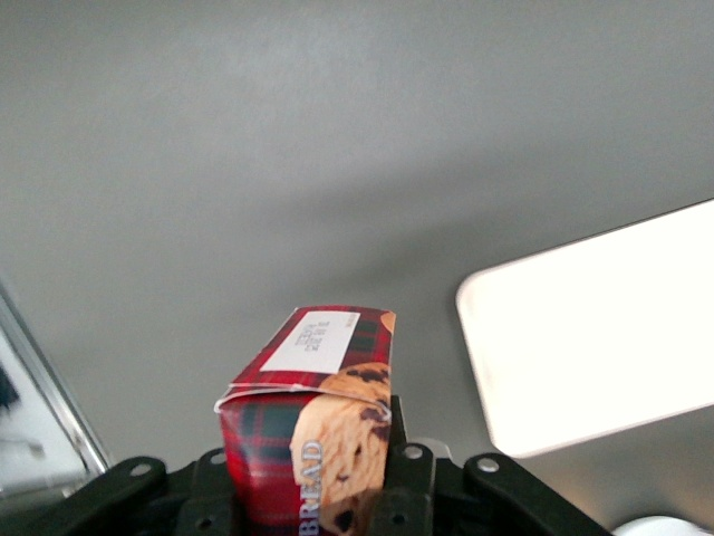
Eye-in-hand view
1. From the camera, how far is the pale label located at x=314, y=341 in millimeters?
127
2. Compute the depth of the red cookie box located at x=318, y=380 in camera coordinates. [millimeters]
102
3. Can you estimate how far the pale label located at x=314, y=341 is from the red cookie box located at x=318, y=380 in millimeters?
26
4. Compute the norm of the vector from the off-white tray located at x=602, y=329 to pixel x=136, y=264. [millimeters]
518
5. So how far away from us is the off-white tray located at x=602, y=329 in this picture in millimeters?
491
6. Tell me the distance from the viewpoint to pixel x=161, y=197. [millimeters]
428
7. Guess how far pixel x=152, y=316 is from the lens. [millimeters]
472
8. I need the actual distance from pixel x=161, y=197 to pixel x=169, y=367, not the on-screen one. [millimeters]
197
